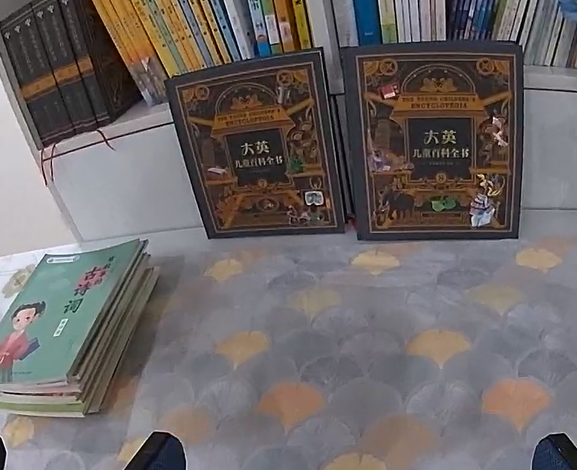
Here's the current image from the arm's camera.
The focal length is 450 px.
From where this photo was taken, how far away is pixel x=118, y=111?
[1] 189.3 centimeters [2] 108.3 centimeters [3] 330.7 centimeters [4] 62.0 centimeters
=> 4
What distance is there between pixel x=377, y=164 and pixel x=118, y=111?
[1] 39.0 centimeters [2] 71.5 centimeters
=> 1
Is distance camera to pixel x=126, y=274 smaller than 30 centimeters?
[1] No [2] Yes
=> 1
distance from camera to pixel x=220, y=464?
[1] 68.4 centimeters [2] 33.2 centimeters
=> 2
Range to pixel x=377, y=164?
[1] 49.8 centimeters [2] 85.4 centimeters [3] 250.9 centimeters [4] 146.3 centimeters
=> 1
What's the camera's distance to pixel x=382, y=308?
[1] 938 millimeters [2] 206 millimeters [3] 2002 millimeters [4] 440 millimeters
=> 4
